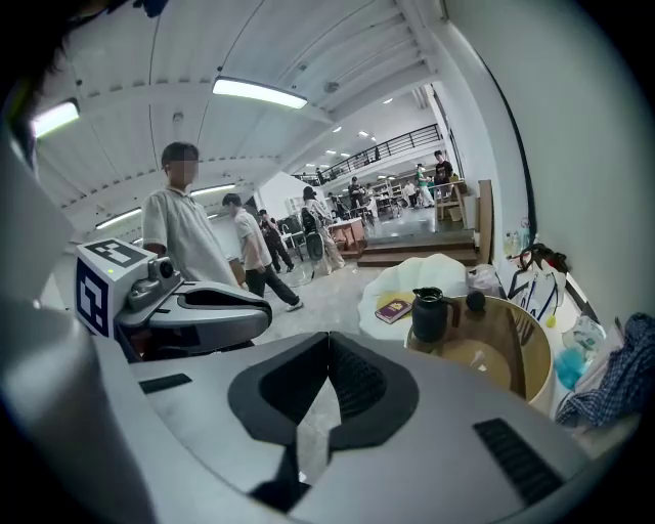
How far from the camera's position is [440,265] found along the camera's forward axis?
1.038 meters

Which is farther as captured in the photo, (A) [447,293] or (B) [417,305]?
(A) [447,293]

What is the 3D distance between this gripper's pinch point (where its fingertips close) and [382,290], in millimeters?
1362

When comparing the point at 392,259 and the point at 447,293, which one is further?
the point at 392,259

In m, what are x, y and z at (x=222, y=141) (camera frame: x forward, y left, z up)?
(2.077, 1.922, 2.115)

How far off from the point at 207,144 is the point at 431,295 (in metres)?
3.622

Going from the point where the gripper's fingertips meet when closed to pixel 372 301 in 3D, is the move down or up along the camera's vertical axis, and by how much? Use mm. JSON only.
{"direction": "down", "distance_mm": 320}

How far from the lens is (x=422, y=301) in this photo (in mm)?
495

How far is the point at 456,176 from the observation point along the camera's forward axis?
1831 millimetres

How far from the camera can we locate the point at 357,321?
1.400 m

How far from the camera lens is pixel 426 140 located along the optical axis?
482.4 centimetres

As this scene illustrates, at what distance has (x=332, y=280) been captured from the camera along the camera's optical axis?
8.118 ft

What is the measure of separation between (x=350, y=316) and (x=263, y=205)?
15.732 feet

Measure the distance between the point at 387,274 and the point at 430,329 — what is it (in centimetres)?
97.8

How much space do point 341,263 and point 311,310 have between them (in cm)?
129.0

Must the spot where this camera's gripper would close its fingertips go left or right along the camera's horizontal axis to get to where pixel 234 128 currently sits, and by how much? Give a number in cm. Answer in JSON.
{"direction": "left", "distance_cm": 156.0}

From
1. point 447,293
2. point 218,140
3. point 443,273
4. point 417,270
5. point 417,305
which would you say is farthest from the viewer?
point 218,140

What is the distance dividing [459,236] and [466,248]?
0.238 metres

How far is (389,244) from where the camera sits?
2681 millimetres

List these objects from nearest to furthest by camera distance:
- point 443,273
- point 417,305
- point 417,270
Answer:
point 417,305 → point 443,273 → point 417,270

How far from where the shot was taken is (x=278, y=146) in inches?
121.95

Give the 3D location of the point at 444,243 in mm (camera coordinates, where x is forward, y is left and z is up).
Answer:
(1974, -1706, 230)

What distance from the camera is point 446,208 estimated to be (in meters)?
2.635

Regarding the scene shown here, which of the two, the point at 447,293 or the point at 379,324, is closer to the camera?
the point at 447,293

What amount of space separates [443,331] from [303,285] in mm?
2372

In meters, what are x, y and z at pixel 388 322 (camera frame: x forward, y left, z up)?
(0.970, -0.403, -0.437)

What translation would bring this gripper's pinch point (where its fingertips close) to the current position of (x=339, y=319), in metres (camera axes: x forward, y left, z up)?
(1.416, -0.112, -0.575)
